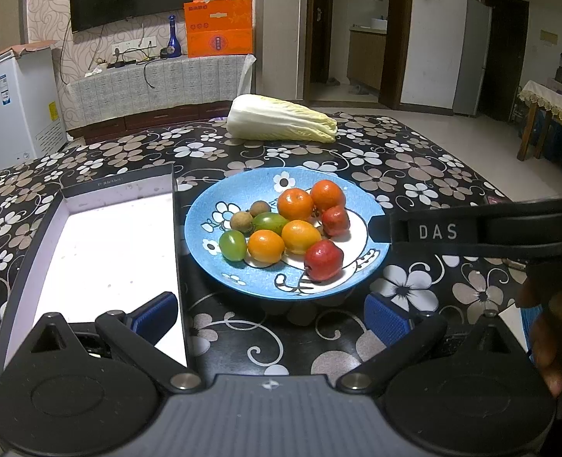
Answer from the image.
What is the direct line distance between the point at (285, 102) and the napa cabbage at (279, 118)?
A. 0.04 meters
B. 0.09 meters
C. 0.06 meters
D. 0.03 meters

A

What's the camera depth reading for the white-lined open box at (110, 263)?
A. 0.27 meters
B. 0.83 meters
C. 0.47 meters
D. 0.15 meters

A

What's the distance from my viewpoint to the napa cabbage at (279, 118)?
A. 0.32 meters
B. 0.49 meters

B

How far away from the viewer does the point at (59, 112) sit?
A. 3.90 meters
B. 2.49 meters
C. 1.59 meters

C

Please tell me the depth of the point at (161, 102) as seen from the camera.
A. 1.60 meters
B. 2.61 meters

A

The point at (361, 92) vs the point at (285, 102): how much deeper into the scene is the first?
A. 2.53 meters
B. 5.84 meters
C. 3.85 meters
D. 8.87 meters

A

